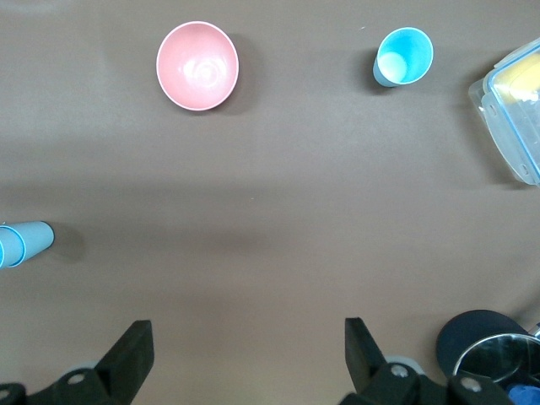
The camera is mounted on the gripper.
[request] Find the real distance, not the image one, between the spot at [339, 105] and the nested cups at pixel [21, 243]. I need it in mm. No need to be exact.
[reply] 585 millimeters.
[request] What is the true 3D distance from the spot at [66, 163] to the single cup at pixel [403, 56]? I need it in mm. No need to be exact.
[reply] 632 millimeters.
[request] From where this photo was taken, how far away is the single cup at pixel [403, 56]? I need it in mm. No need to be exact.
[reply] 522 millimeters.
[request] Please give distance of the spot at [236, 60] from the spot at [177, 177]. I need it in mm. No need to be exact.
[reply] 230 millimeters.
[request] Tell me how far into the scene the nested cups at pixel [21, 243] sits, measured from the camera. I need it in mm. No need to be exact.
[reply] 547 millimeters.
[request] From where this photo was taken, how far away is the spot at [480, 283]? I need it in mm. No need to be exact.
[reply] 575 millimeters.
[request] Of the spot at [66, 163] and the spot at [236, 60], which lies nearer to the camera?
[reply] The spot at [236, 60].
